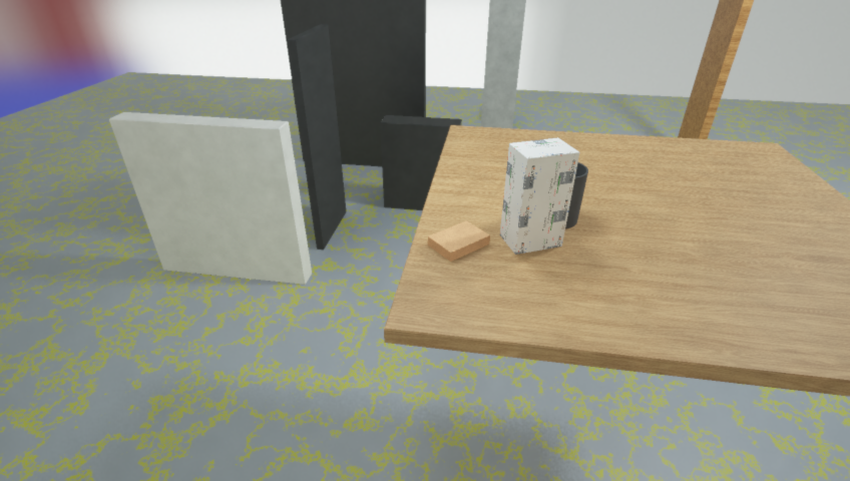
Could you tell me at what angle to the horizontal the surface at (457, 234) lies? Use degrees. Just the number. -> 0
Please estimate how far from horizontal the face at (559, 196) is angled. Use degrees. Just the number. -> 90
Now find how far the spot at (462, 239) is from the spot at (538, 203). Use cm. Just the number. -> 15
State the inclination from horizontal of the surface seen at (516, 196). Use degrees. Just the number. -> 90
